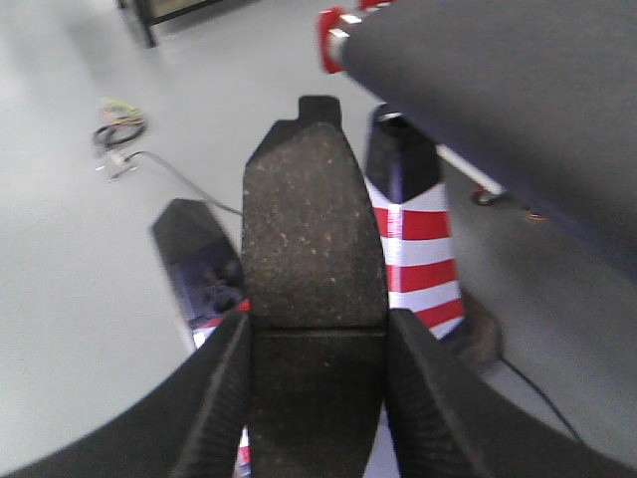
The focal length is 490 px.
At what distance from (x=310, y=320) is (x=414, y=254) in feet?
2.61

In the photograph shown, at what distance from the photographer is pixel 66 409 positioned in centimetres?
116.9

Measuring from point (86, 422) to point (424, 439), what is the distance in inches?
49.58

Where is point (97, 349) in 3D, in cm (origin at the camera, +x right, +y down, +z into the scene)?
(-56.6, 32.7, 128.1)

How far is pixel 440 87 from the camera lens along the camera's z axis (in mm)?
573

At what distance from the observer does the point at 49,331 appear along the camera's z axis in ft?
4.39

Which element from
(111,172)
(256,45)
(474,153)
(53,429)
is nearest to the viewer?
(474,153)

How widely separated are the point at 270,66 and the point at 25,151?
107.9 cm

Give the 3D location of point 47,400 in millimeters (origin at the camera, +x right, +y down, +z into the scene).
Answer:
(-645, 428, 1191)

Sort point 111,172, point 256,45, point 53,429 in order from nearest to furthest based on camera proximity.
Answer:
point 53,429
point 111,172
point 256,45

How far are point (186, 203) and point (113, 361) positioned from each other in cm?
78.7

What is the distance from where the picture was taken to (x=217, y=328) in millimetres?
105

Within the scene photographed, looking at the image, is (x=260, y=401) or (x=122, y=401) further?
(x=122, y=401)

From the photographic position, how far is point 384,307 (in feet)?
0.40

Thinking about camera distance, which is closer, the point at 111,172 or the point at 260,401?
the point at 260,401

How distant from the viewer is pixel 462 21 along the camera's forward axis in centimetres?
64.3

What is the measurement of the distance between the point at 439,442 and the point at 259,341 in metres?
0.05

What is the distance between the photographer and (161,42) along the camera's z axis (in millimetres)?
2579

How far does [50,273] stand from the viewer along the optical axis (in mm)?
1494

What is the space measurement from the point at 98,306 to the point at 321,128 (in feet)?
4.69

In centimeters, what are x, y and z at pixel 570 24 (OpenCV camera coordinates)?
(30.3, -23.7, 59.3)

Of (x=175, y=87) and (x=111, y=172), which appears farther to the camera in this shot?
(x=175, y=87)

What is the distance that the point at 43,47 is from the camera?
2663 millimetres
